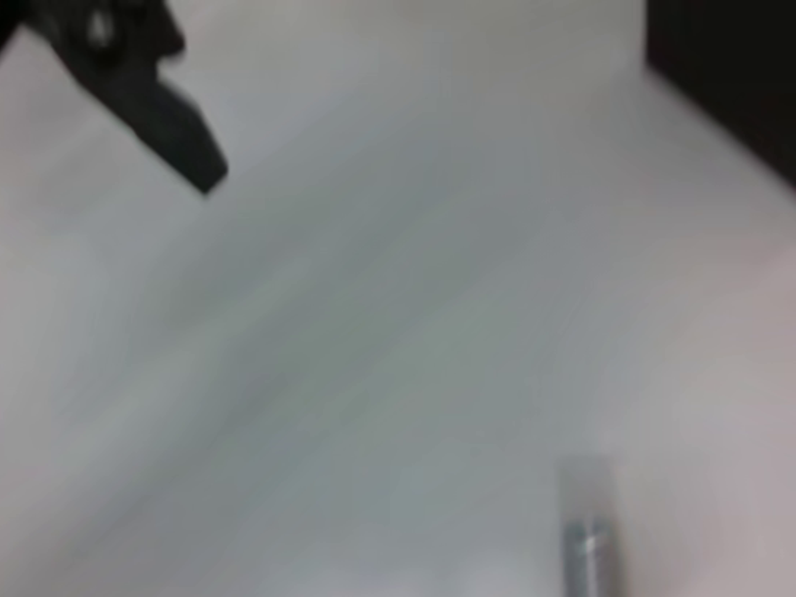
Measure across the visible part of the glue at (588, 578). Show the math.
True size ≈ 1.6 cm
Opposite edges: (563, 580), (624, 577)
Size in pixels = √((624 − 563)² + (580 − 577)²) = 61 px
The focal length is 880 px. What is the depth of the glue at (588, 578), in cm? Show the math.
Depth = focal length × true size ÷ size in pixels = 880 × 1.6 ÷ 61 = 23.1 cm
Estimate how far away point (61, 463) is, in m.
0.29
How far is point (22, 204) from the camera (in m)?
0.33
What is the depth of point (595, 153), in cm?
26.9
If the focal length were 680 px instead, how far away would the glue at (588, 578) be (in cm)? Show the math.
Depth = focal length × true size ÷ size in pixels = 680 × 1.6 ÷ 61 = 17.8 cm
